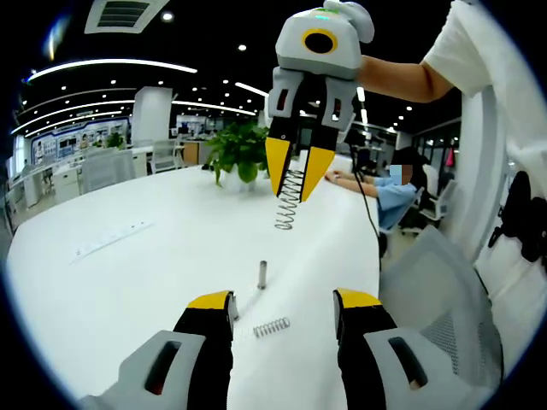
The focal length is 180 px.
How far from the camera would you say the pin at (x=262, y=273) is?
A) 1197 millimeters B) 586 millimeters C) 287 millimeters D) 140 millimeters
C) 287 millimeters
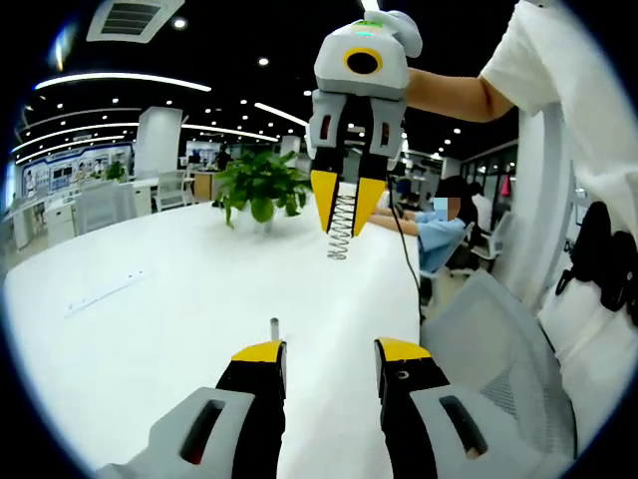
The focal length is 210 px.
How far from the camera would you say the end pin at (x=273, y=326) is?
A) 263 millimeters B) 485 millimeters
A) 263 millimeters
